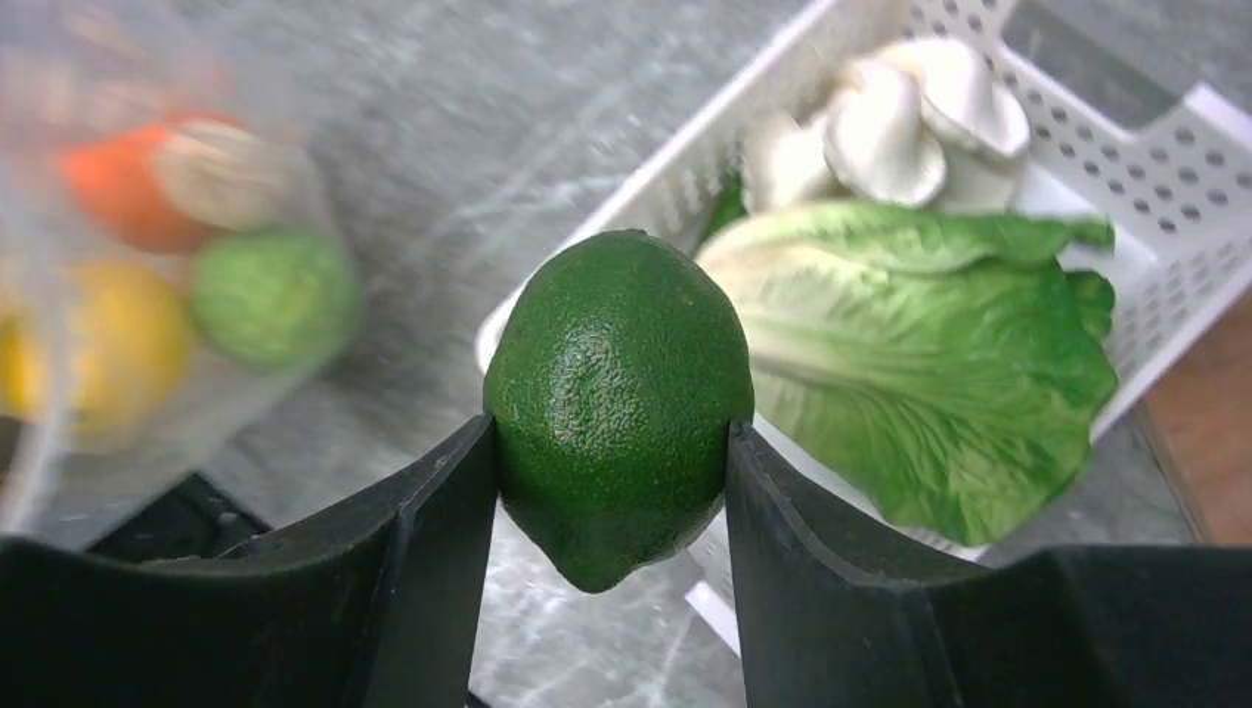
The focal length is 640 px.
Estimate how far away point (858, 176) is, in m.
0.294
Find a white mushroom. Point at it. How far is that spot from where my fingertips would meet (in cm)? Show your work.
Where the fingertips would meet: pixel (612, 431), depth ≈ 14.9 cm
White mushroom: pixel (885, 155), depth ≈ 29.5 cm
Ahead = object depth − fingertip depth = 29.5 − 14.9 = 14.6 cm
Right of the fingertips ≈ 12.0 cm
Down from the fingertips ≈ -10.9 cm
Total distance = √(ahead² + right² + down²) = √(14.6² + 12.0² + (-10.9)²) = 21.8 cm
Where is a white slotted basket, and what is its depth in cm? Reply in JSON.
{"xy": [1158, 176], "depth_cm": 29.3}
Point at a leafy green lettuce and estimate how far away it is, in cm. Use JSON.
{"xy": [936, 379], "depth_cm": 24.3}
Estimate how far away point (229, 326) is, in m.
0.283
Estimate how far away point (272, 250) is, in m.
0.291
